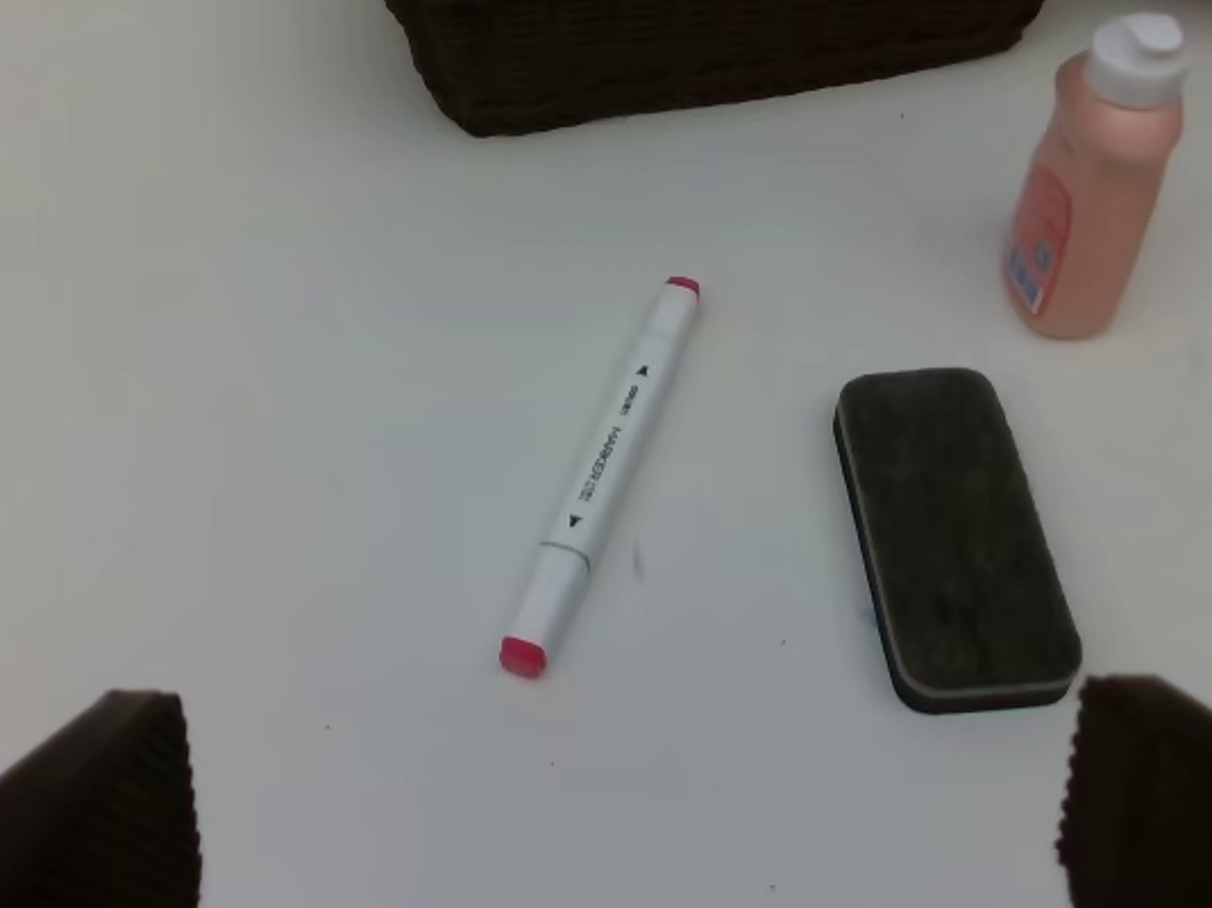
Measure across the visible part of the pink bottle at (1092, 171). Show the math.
True span: about 3.9 cm
Endpoints: (1035, 154), (1159, 191)
Span in the image = sqrt((1159 - 1035)^2 + (191 - 154)^2) = 129 px
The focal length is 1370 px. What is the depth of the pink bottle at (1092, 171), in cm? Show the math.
Depth = focal length * true span / span in the image = 1370 * 3.9 / 129 = 41.4 cm
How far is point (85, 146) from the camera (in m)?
0.56
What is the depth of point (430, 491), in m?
0.46
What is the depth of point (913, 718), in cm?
40.7
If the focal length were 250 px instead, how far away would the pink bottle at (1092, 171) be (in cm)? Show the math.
Depth = focal length * true span / span in the image = 250 * 3.9 / 129 = 7.6 cm
